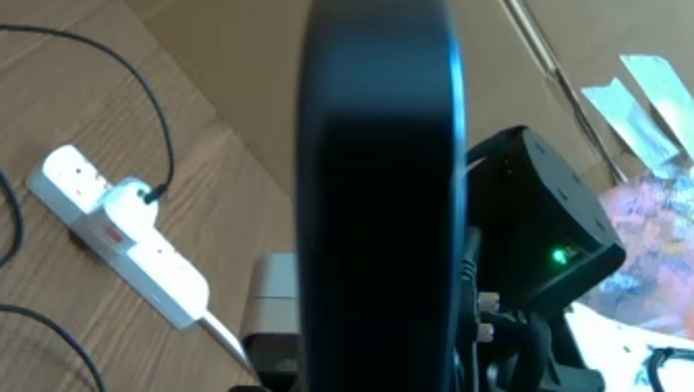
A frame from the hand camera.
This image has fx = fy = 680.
(1) I want to know how far the surface at (504,216) is from the camera. (Unit: cm) Round it. Digits only.
Solution: 25
(2) What distance is the surface at (73,305) from the camera at in cm? Round it. Digits only.
Solution: 57
(3) Depth reading at the surface at (637,368) in cm? Round it. Digits only.
Solution: 34
(4) I'd like to know which is nearer the camera: the surface at (630,351) or the surface at (59,102).
Solution: surface at (630,351)
(5) closer to camera: the surface at (104,125) or the surface at (628,133)?
Solution: surface at (104,125)
(6) Could you tell me how far apart the surface at (630,351) and the surface at (104,125) really are in cm? Round it. Digits only.
Solution: 59
